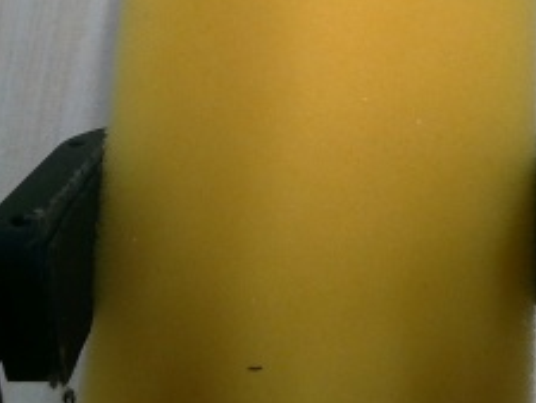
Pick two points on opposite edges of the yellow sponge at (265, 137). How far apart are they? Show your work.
Actual size ≈ 6.9 cm
Edge pixels: (111, 133), (535, 145)
Apparent size = √((535 - 111)² + (145 - 133)²) = 424 px
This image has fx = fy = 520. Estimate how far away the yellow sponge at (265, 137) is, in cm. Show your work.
Distance from the camera = focal length · actual size / apparent size = 520 · 6.9 / 424 = 8.5 cm
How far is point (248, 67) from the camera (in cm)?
8.2
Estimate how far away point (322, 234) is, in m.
0.08
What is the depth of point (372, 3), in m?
0.08
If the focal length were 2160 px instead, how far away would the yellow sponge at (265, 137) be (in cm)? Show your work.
Distance from the camera = focal length · actual size / apparent size = 2160 · 6.9 / 424 = 35.2 cm
